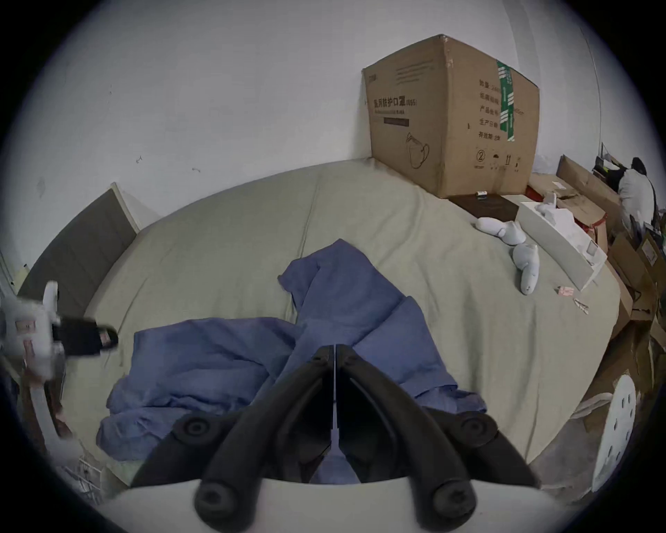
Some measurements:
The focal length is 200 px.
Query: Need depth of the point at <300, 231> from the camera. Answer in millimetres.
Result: 443 mm.
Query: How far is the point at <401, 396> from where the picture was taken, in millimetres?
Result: 60 mm.
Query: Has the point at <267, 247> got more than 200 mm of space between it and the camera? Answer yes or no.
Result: Yes.
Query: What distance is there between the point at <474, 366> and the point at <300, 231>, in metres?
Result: 0.415 m.
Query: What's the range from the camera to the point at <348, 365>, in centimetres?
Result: 8.3 cm.
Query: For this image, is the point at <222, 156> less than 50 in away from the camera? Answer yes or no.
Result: Yes.
